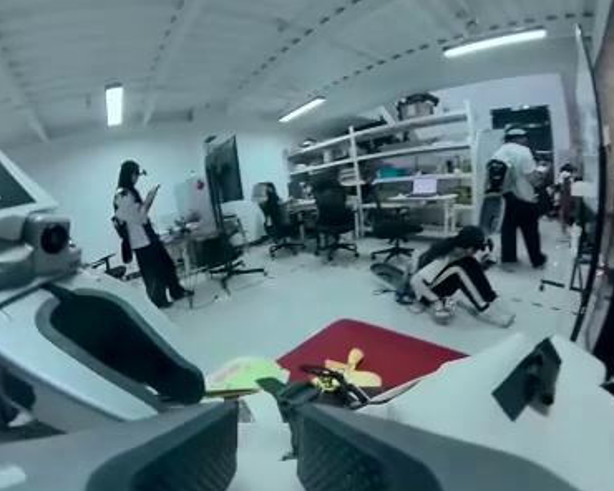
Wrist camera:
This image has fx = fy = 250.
[request] Range to point [369, 282]? A rough figure will do. Tell me briefly.
[reply] Close to 2.6 m.
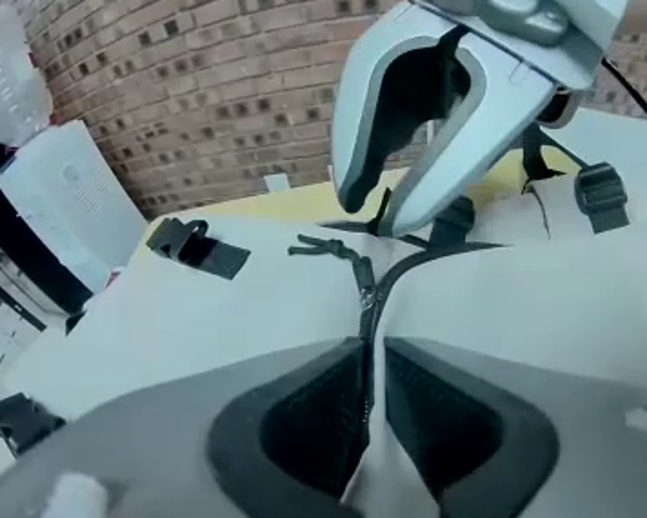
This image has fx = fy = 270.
[request] Range to point [313, 124]? A rough figure will do. Tell me briefly.
[reply] Close to 0.8 m.
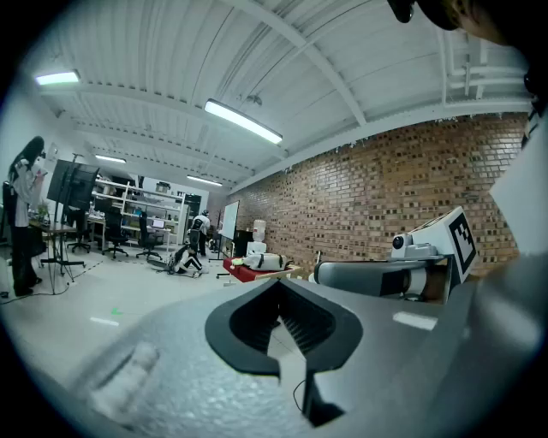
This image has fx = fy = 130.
[request] Range to point [348, 154]? A rough figure will do. Tell me briefly.
[reply] Close to 1.6 m.
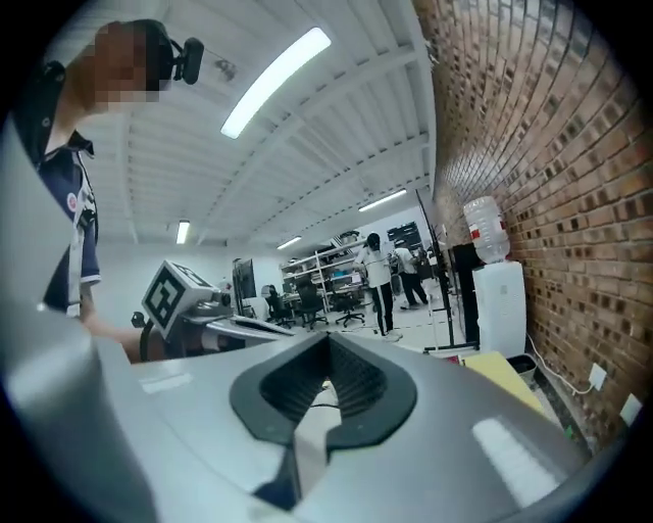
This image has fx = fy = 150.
[request] Range to point [239, 293]? A rough figure will do. Tell me briefly.
[reply] Close to 2.8 m.
